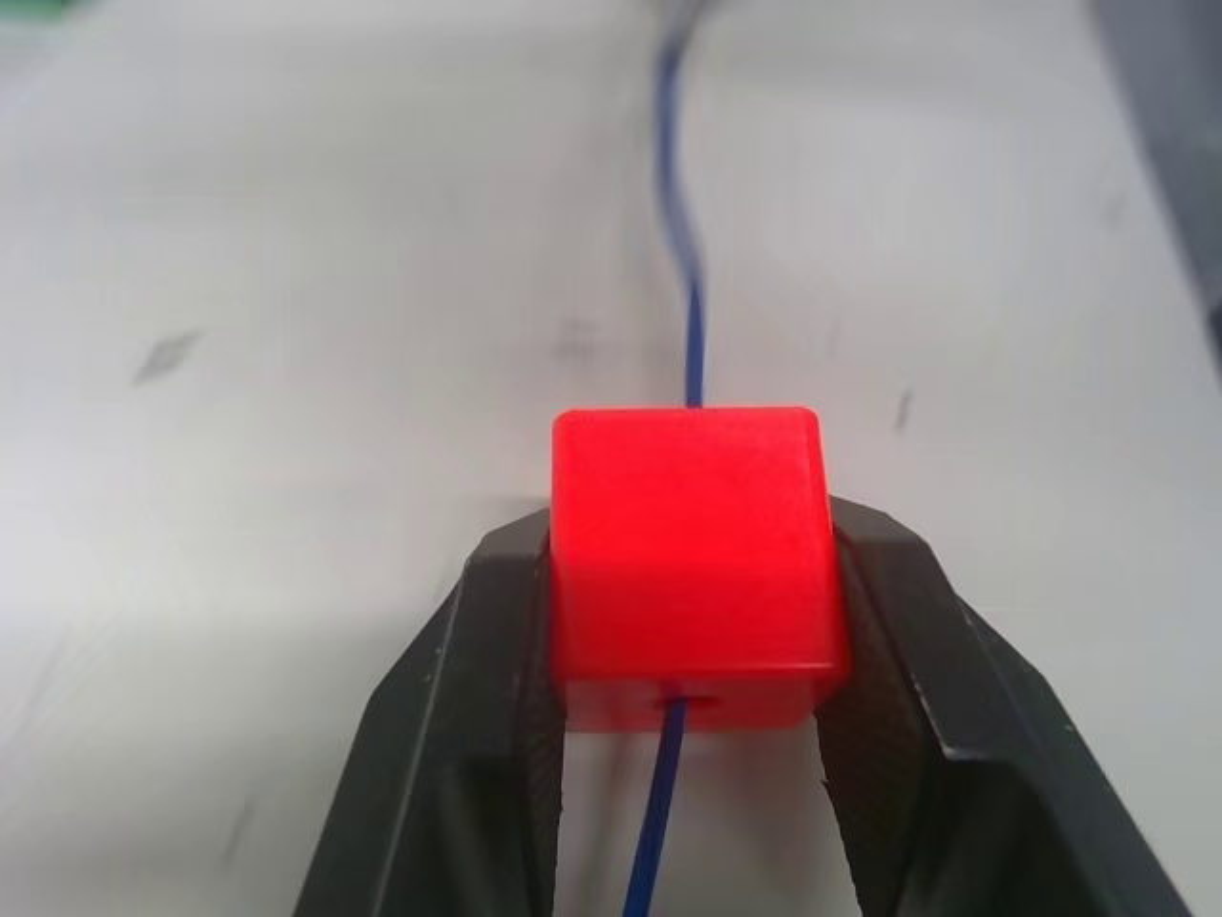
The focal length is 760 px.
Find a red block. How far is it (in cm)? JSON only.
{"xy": [694, 553], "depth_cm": 7.6}
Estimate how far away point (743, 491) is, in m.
0.079
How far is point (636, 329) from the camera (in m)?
0.121
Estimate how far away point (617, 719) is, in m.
0.087
